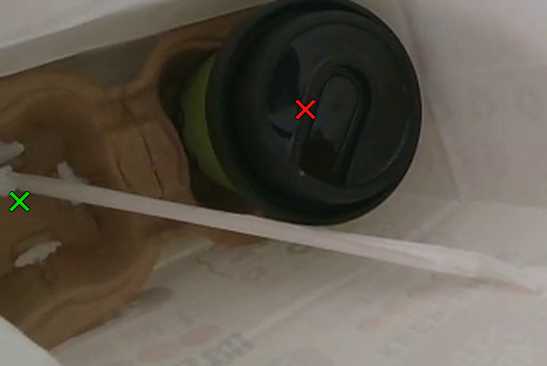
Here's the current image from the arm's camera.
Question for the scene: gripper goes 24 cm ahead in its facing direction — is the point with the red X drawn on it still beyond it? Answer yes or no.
No.
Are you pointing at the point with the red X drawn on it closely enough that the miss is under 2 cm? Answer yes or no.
No.
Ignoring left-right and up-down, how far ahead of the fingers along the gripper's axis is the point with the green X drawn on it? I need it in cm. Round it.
~18 cm.
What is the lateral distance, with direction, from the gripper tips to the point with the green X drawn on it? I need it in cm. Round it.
Left by 13 cm.
